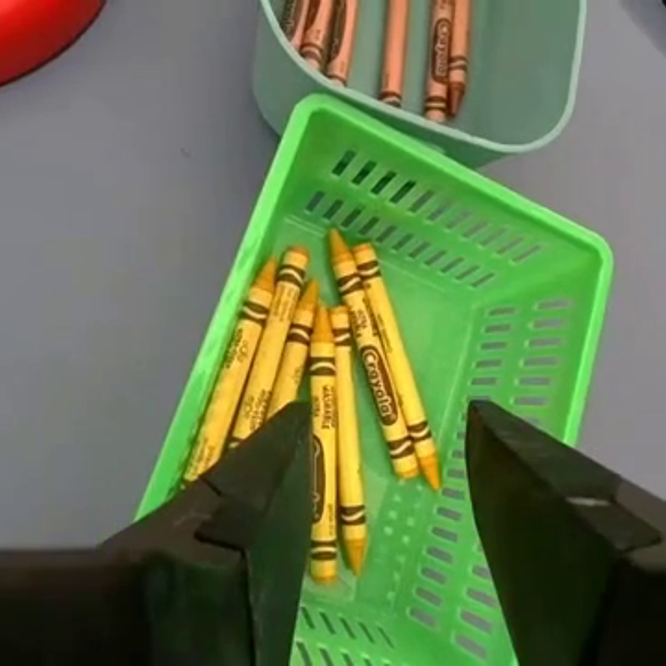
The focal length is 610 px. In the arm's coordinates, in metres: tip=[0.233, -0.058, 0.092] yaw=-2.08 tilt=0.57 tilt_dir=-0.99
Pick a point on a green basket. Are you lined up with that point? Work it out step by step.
Green basket: pixel (524, 278)
Going straight down, the gripper lands at: (284, 430)
Offset right in the picture ≈ 0.083 m
Offset up in the picture ≈ 0.053 m
Picture right, in the arm's axes = (cos(yaw), sin(yaw)) = (cos(-2.08), sin(-2.08)) = (-0.487, -0.873)
Picture up, in the arm's axes = (-sin(yaw), cos(yaw)) = (0.873, -0.487)
Move = offset right × picture right + offset up × picture up = 0.083 × (-0.487, -0.873) + 0.053 × (0.873, -0.487) = (0.006, -0.098) m
New position = tip + move = (0.233, -0.058) + (0.006, -0.098) = (0.239, -0.156) m
Length of the move = √(0.006² + (-0.098)²) = 0.098 m
Lined up (within 0.02 m)? 0.098 ≥ 0.02, so no
